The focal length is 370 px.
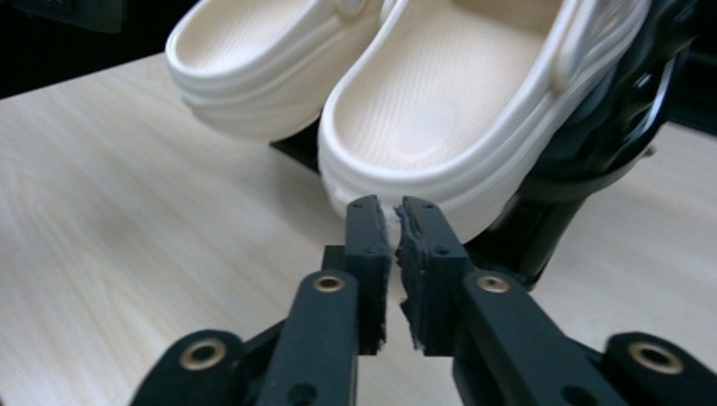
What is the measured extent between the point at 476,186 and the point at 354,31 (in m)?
0.125

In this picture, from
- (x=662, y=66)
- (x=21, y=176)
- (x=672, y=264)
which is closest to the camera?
(x=662, y=66)

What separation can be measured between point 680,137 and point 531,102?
1.325 feet

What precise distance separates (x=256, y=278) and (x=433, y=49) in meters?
0.187

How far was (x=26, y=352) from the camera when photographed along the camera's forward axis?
209mm

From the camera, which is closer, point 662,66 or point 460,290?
point 460,290

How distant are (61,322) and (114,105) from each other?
267 mm

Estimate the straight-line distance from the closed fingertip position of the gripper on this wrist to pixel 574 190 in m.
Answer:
0.129

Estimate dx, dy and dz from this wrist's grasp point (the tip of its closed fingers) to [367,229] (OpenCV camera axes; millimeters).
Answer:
(-6, 0, -24)

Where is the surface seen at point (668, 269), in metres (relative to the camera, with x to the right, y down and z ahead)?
(0.239, 0.052, 0.280)

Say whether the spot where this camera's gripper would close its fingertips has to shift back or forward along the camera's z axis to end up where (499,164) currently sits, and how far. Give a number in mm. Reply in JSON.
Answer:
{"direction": "forward", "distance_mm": 45}

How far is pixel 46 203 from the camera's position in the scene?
0.293m

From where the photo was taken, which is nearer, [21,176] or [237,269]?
[237,269]

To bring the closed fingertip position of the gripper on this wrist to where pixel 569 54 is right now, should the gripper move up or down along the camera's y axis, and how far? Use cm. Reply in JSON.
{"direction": "up", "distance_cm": 6.5}

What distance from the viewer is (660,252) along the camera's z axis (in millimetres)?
292

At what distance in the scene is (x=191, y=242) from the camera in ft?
0.894

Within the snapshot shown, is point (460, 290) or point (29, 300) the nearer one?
point (460, 290)

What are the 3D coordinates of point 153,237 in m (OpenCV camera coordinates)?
(-0.153, 0.026, 0.274)

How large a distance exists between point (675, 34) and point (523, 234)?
134mm

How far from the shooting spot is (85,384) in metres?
0.199

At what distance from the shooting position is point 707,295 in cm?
26.5

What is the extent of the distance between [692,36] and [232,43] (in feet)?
0.752

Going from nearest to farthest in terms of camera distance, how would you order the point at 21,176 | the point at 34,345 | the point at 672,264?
the point at 34,345
the point at 672,264
the point at 21,176

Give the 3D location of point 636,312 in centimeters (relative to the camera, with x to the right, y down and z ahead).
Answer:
(19.3, 7.6, 25.2)

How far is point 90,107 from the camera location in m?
0.396

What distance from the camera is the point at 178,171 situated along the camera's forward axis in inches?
12.97

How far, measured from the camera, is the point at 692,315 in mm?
252
